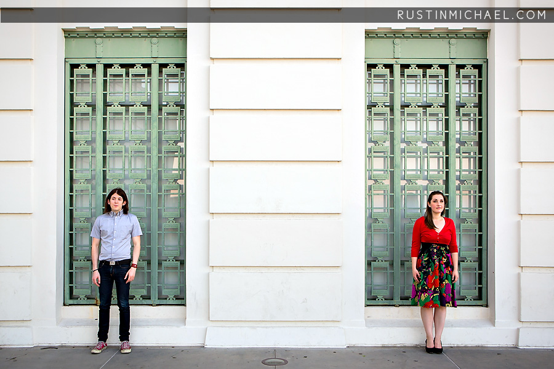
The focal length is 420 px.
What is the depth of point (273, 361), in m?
4.801
